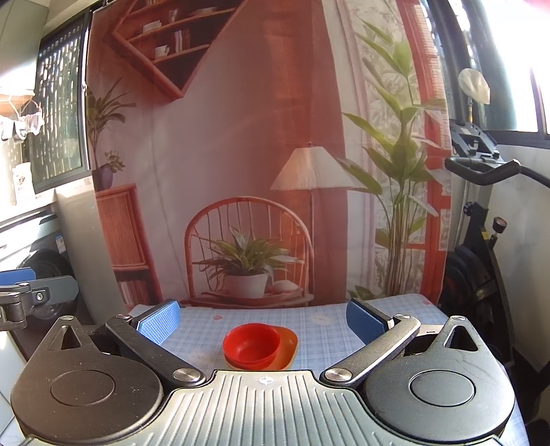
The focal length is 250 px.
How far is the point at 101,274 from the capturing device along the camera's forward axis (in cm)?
137.0

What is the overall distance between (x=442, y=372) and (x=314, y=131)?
2.450 feet

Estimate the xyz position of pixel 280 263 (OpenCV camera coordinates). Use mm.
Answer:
(58, 81, 844)

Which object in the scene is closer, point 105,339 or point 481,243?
point 105,339

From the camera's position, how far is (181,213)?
81.2 centimetres

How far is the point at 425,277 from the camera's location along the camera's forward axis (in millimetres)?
804

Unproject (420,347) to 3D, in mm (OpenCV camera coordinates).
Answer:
(56, 39, 73)

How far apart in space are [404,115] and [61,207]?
6.073ft

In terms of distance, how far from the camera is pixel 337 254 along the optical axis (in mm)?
824

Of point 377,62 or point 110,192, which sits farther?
point 110,192

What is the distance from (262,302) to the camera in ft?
2.918

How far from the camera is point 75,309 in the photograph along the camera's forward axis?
126.5cm

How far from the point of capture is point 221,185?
2.536 ft

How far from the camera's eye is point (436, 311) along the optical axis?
0.609m

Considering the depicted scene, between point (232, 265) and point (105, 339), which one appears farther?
point (232, 265)

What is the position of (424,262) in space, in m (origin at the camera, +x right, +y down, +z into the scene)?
(0.576, 0.084, 0.789)

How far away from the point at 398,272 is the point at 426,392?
89.5 cm

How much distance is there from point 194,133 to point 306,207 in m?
0.417

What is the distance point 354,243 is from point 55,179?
1.779 meters

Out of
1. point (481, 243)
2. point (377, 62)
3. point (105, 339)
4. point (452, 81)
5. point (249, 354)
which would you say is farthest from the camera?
point (452, 81)

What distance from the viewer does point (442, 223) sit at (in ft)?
2.455

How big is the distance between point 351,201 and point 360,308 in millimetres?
704

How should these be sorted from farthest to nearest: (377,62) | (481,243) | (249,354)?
1. (481,243)
2. (377,62)
3. (249,354)
